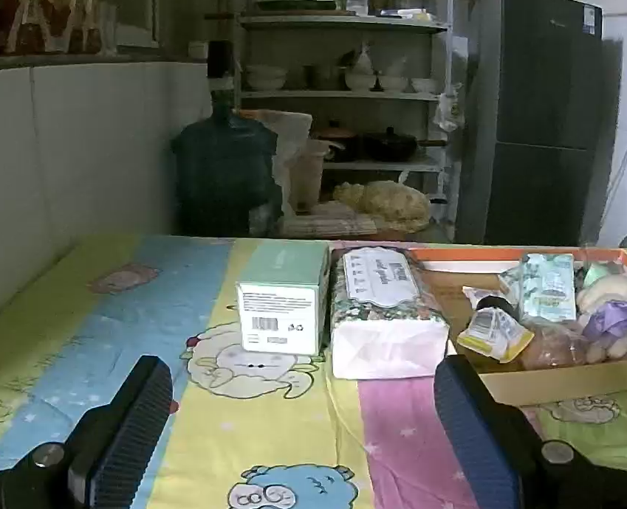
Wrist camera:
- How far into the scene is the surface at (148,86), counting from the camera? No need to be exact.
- 35 inches
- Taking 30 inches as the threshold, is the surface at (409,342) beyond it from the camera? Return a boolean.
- false
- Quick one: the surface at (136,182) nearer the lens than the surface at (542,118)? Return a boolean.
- true
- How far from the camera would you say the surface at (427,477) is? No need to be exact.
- 10 inches
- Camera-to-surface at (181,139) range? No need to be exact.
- 42 inches
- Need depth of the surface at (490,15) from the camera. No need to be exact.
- 69 inches
